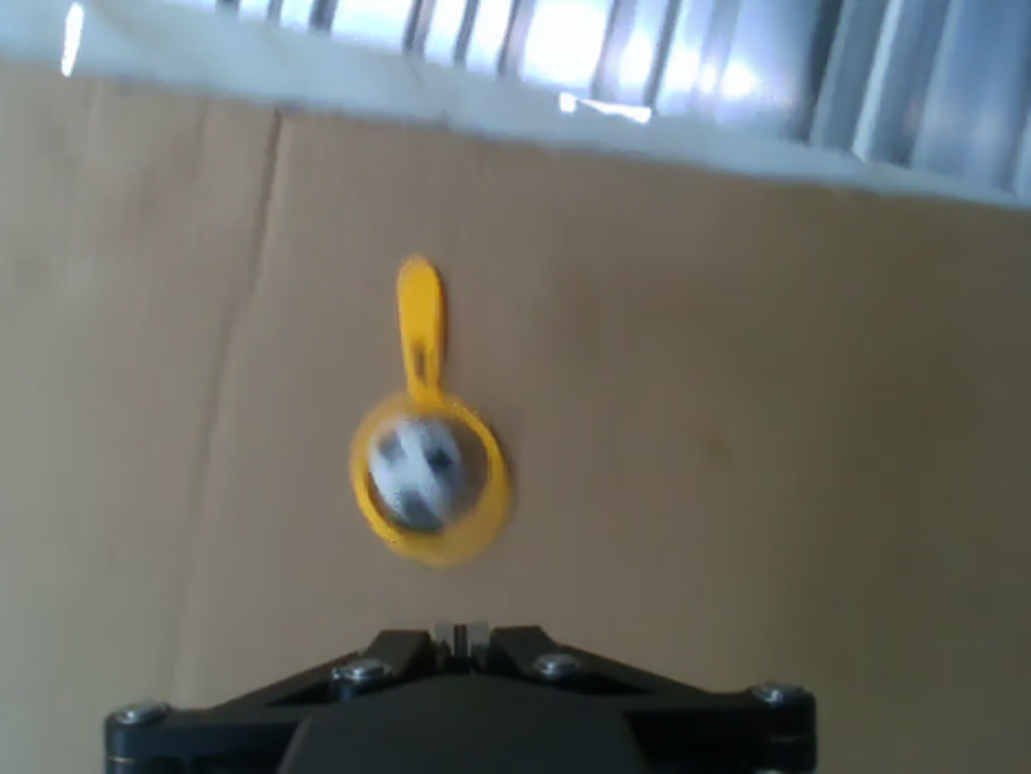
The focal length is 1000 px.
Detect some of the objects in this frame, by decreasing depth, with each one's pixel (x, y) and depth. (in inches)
1. yellow strainer: [420, 291], 15.5 in
2. black and white ball: [417, 473], 14.6 in

